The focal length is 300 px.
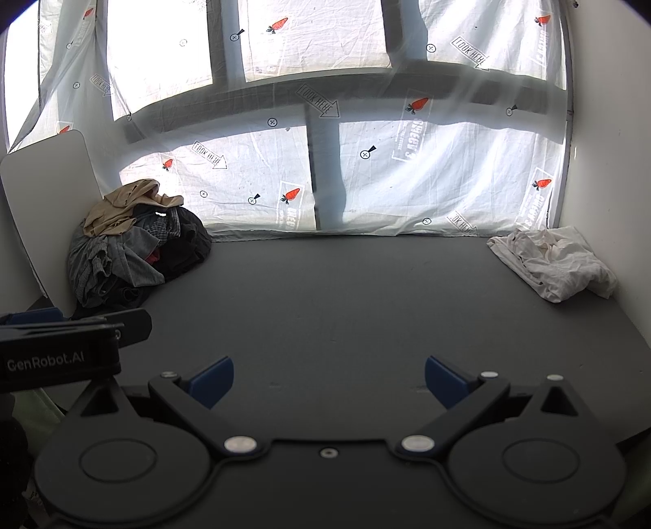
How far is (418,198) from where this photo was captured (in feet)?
2.981

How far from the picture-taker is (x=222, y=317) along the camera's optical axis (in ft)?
2.188

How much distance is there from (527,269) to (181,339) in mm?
862

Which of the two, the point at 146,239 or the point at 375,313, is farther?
the point at 146,239

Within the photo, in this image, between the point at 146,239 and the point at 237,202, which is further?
the point at 237,202

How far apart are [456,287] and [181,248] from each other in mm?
794

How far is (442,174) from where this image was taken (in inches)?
33.46

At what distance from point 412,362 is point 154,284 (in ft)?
2.356

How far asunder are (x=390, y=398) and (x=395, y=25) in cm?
92.0

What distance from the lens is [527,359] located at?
0.476 m

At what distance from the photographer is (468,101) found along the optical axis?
0.699m

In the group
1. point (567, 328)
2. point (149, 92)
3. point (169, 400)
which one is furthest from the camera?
point (149, 92)

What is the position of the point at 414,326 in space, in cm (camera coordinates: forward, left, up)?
(59.3, -16.5, -9.0)

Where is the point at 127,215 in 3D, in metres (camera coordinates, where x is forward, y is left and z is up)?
(0.772, 0.637, 0.209)

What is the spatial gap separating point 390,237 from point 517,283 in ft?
1.378

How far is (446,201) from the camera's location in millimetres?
897

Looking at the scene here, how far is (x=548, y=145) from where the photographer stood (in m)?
0.713

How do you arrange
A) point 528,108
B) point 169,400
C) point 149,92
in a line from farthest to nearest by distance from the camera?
1. point 149,92
2. point 528,108
3. point 169,400

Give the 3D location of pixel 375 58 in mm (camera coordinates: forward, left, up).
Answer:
(675, -121, 628)

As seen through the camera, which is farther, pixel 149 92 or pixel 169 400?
pixel 149 92

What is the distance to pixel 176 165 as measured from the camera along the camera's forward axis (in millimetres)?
908

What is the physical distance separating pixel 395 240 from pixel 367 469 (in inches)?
35.97

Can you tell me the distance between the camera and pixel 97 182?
32.06 inches
